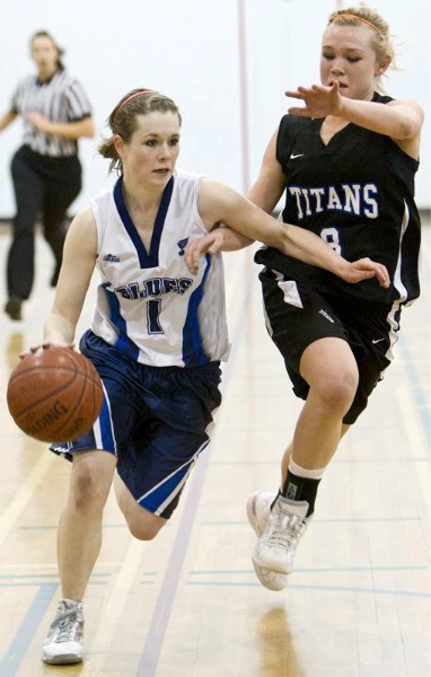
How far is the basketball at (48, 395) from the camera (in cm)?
664.8
